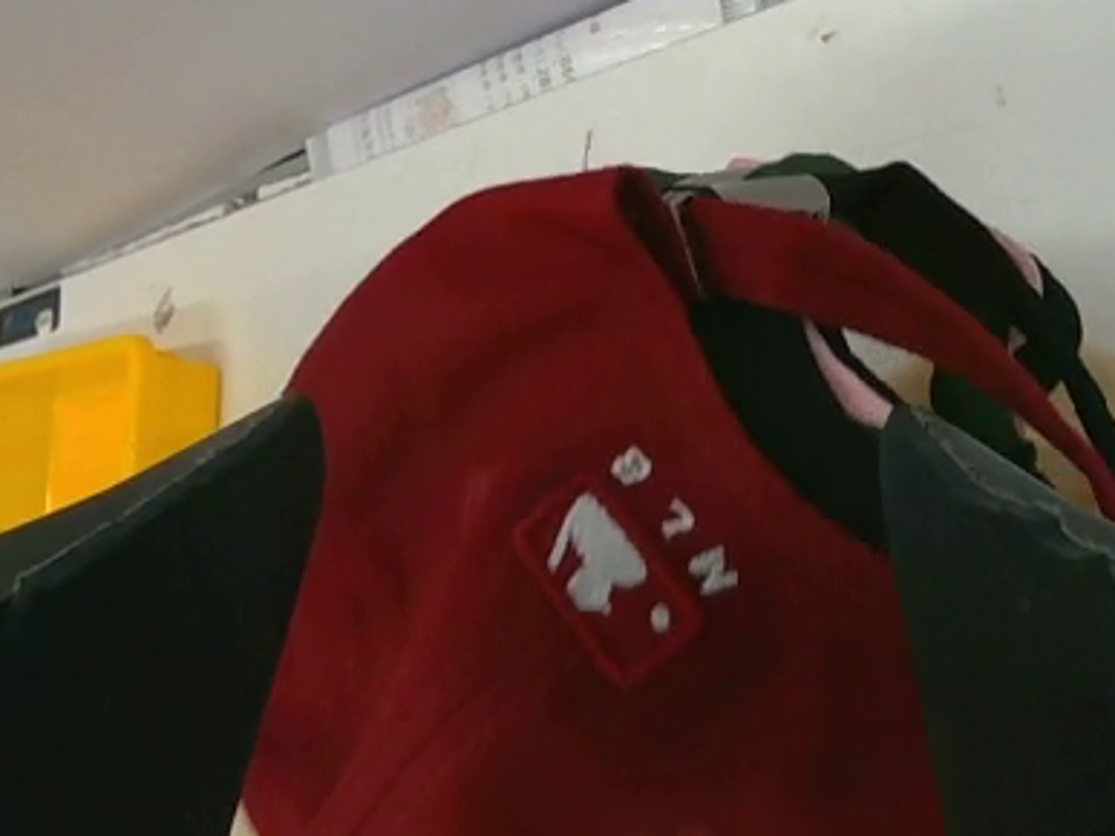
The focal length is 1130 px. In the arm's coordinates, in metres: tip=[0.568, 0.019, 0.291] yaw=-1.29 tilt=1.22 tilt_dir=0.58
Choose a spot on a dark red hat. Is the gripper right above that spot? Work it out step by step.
Dark red hat: pixel (592, 727)
Going straight down, the gripper lands at: (726, 449)
Error right in the image ≈ -0.019 m
Error up in the image ≈ -0.041 m
Image right, in the arm's axes = (cos(yaw), sin(yaw)) = (cos(-1.29), sin(-1.29)) = (0.277, -0.961)
Image up, in the arm's axes = (-sin(yaw), cos(yaw)) = (0.961, 0.277)
Move = error right × image right + error up × image up = -0.019 × (0.277, -0.961) + (-0.041) × (0.961, 0.277) = (-0.045, 0.007) m
New position = tip + move = (0.568, 0.019) + (-0.045, 0.007) = (0.523, 0.026) m
Length of the move = √((-0.045)² + 0.007²) = 0.046 m
Lined up (within 0.02 m)? 0.046 ≥ 0.02, so no
